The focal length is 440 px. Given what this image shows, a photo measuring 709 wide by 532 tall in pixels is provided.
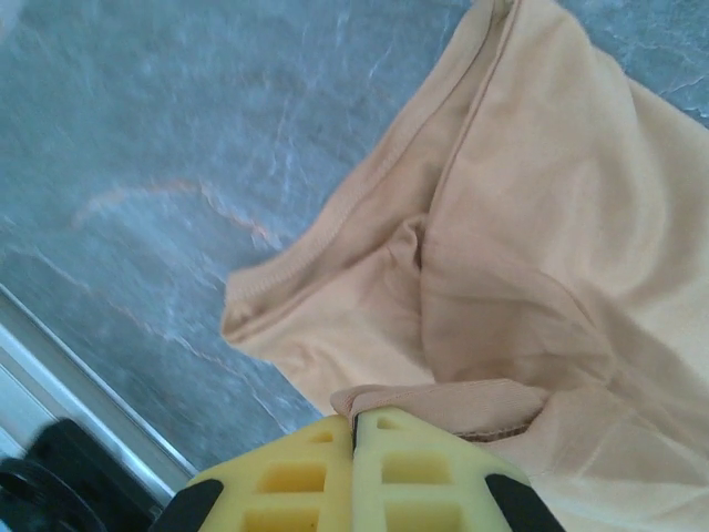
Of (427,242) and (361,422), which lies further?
(427,242)

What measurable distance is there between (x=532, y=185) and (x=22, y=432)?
1.000 ft

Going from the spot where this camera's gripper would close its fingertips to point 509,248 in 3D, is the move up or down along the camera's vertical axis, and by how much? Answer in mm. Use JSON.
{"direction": "up", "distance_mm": 42}

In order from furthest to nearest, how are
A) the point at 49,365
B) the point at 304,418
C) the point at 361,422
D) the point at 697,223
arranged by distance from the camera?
1. the point at 49,365
2. the point at 304,418
3. the point at 697,223
4. the point at 361,422

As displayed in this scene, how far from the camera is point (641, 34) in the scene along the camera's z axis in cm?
18.2

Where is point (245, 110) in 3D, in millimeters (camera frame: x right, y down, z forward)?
(-51, -78, 215)

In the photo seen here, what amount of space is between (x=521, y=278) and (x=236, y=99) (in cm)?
15.9

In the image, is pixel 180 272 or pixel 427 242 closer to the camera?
pixel 427 242

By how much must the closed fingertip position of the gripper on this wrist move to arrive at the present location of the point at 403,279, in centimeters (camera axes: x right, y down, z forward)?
(2.3, -2.9, 9.7)

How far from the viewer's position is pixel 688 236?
0.174 m

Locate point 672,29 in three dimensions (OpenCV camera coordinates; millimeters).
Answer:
(134, -99, 179)

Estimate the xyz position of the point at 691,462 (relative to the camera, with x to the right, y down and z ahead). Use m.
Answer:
(0.132, 0.075, 0.166)

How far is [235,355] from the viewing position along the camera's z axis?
0.223 m

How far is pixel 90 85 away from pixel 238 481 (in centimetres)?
24.3

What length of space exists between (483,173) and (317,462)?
0.150 metres

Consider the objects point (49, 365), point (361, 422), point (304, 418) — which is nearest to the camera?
point (361, 422)

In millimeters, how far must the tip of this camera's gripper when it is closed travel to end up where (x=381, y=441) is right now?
20

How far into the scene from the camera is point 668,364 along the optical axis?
0.183 metres

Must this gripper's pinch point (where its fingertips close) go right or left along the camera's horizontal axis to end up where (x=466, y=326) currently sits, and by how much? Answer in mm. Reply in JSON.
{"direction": "right", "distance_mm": 49}

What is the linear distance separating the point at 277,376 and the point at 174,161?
122 mm

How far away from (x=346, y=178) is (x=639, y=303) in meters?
0.136

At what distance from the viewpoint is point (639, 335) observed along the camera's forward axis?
180mm

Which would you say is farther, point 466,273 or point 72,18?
point 72,18

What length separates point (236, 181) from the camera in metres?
0.218

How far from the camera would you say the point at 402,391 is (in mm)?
93

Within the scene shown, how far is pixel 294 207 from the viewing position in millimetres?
213

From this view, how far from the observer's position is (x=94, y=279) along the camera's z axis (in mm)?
235
